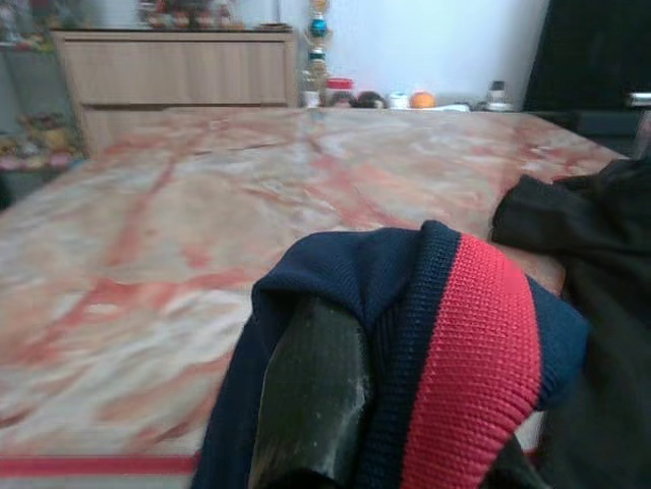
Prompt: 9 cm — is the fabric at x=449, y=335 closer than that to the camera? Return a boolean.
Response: True

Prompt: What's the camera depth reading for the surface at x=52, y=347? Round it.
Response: 24 cm or so.

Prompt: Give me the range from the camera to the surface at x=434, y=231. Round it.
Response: The depth is 7 cm.

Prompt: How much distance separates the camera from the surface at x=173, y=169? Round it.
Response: Depth: 53 cm.

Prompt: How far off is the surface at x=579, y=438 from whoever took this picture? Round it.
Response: Looks like 19 cm.

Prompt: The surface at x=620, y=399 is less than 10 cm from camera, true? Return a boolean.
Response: False

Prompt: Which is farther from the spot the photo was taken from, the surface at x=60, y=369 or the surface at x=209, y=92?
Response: Farther: the surface at x=209, y=92

